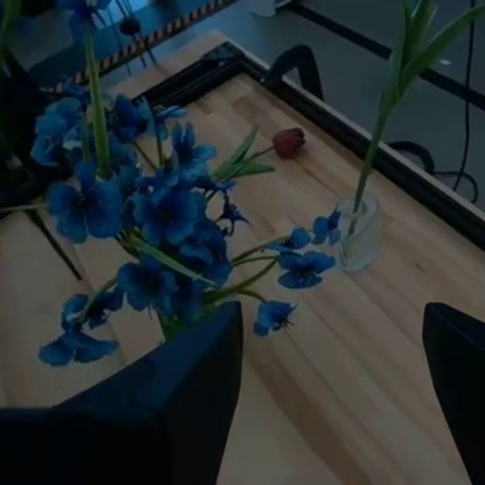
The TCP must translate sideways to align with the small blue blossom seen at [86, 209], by 11.4 cm left.
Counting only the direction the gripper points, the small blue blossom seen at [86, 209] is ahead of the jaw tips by 11.2 cm.
